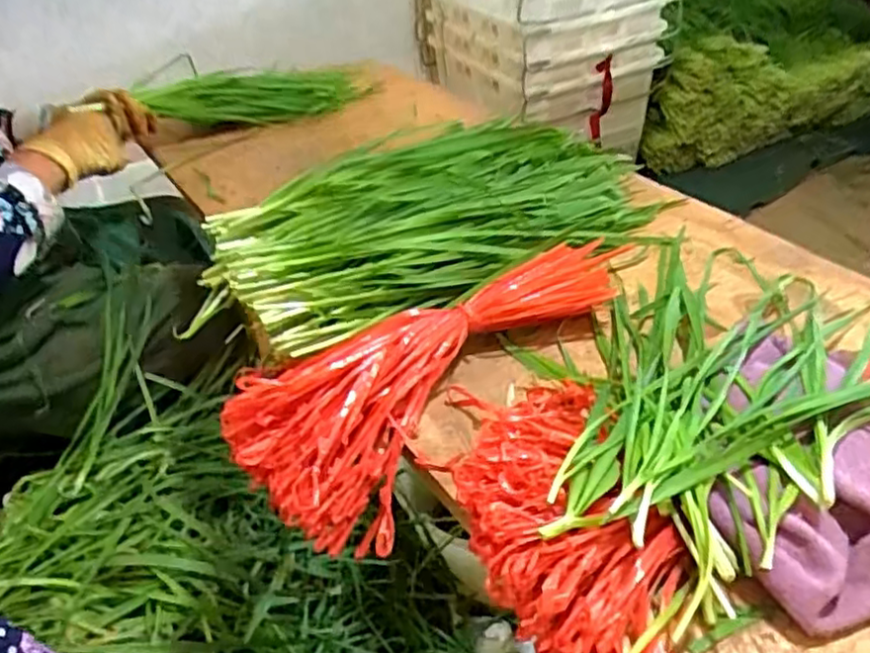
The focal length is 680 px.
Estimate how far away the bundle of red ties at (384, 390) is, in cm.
55.3
